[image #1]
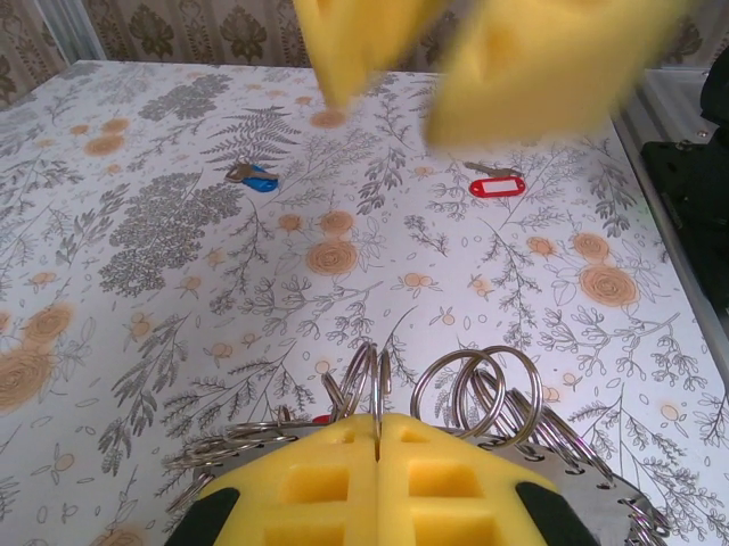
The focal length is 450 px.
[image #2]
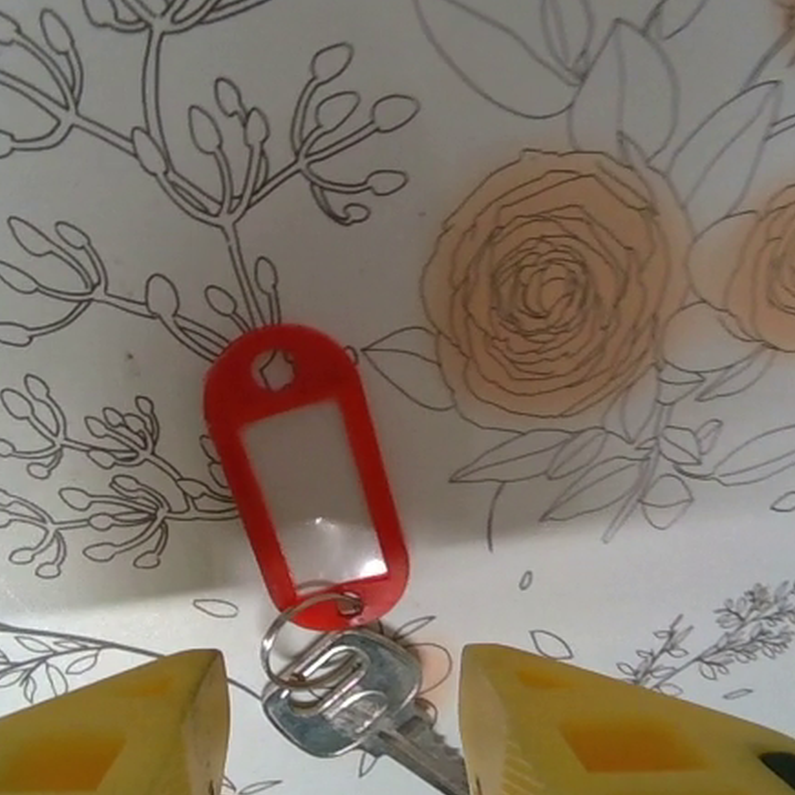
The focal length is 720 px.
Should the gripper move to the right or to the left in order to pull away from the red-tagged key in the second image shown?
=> right
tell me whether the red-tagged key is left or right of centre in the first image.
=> right
